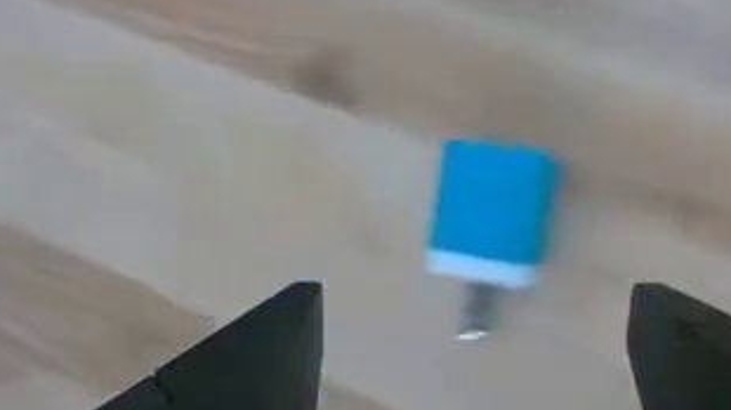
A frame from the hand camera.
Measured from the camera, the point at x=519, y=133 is 24 centimetres away.
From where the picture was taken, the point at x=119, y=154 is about 30 centimetres away.
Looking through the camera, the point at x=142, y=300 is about 29 centimetres away.
